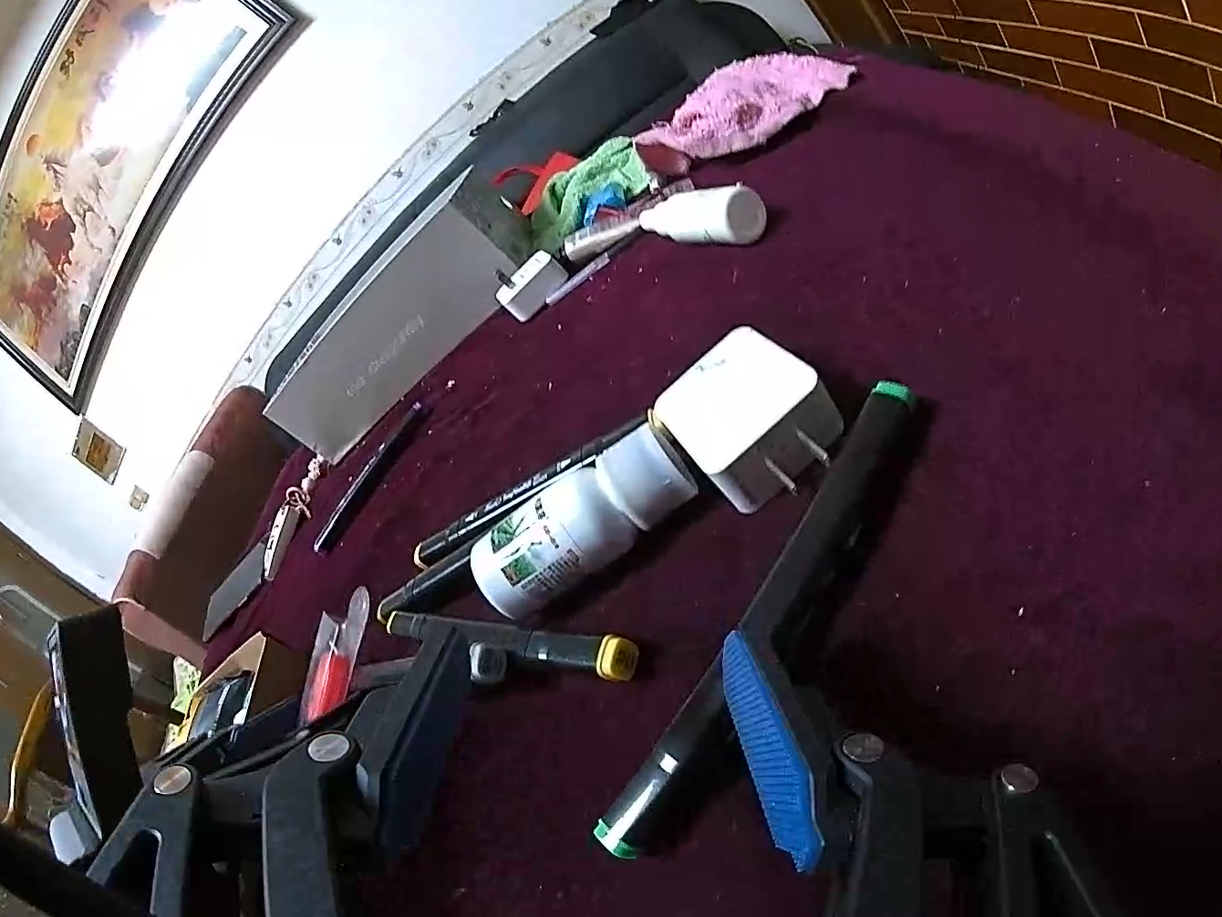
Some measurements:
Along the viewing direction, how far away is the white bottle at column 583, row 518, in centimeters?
Close to 18.1 centimeters.
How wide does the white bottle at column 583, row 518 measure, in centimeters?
3.2 centimeters, roughly.
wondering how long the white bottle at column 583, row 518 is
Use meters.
I'd guess 0.082 meters.
